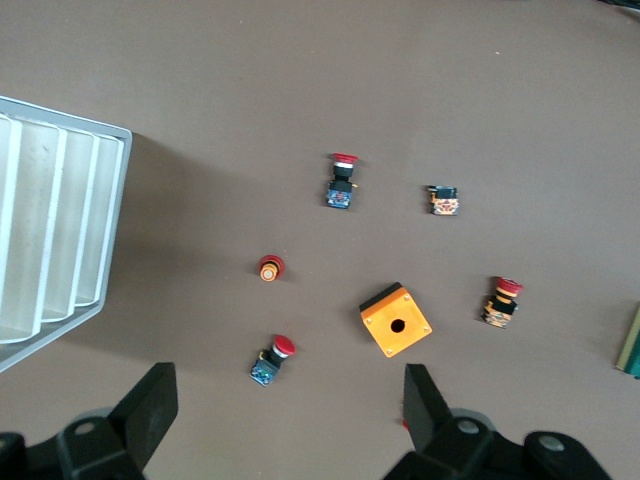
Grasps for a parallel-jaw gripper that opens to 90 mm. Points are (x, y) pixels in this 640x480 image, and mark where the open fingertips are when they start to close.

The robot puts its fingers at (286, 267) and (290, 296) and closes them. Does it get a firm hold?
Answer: No

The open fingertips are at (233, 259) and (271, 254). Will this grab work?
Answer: No

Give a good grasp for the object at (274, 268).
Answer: [[250, 273], [292, 262]]

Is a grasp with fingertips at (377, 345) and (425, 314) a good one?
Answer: Yes

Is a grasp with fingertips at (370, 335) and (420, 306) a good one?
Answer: Yes

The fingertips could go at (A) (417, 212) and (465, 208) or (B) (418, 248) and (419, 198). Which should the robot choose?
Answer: A

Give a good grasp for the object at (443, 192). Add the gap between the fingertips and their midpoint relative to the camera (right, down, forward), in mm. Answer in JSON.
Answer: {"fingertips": [[423, 202], [458, 197]], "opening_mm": 55, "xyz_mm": [181, -68, 592]}

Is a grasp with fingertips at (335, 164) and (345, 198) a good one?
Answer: No

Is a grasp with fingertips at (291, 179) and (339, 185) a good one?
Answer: No

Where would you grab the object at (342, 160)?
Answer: [[323, 178], [358, 184]]

